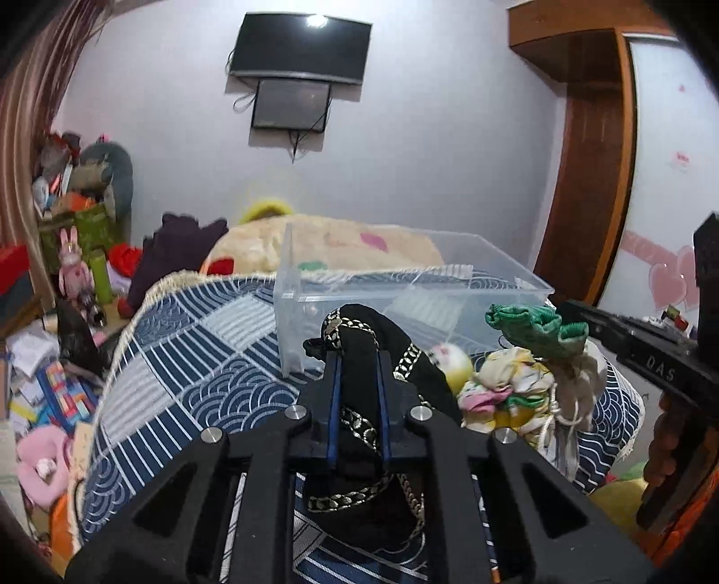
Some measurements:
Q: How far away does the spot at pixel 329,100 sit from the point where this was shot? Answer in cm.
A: 119.4 centimetres
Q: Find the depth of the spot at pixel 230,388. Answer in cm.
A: 18.6 centimetres
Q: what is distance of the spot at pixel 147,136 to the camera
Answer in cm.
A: 102.5 centimetres
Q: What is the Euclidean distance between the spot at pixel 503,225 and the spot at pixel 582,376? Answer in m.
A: 2.062 metres
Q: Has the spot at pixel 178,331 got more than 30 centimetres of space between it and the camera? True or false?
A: false
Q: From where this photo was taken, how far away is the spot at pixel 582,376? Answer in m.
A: 0.146 metres
